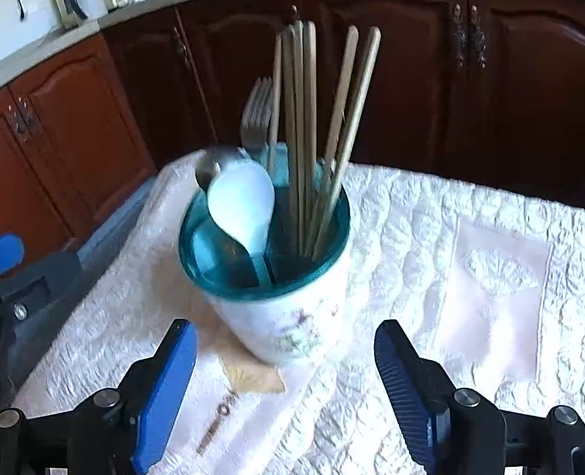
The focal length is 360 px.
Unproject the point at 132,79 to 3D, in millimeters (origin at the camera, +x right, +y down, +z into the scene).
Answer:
(-583, -582, 1133)

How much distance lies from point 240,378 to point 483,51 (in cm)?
80.7

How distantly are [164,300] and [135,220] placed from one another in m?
1.128

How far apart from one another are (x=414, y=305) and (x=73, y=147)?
1214mm

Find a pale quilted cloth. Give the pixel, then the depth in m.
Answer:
(567, 289), 0.260 m

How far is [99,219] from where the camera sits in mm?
1249

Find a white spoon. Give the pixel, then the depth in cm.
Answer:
(243, 200), 26.0 cm

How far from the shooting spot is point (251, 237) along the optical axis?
0.889 ft

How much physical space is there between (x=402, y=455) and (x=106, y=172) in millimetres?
1344

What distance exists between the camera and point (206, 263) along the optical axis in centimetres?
25.8

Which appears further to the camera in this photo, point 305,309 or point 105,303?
point 105,303

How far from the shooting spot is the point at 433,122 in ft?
2.746

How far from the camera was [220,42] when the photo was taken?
2.992ft

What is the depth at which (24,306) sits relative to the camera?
0.101 m

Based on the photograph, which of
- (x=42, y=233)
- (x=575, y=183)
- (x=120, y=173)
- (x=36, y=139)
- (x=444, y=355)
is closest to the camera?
(x=444, y=355)

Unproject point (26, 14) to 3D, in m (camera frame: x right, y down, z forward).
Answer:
(-1.211, -1.033, 1.059)

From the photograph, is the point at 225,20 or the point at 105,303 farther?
the point at 225,20

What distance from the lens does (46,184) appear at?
993mm

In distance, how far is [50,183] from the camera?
1.005 m
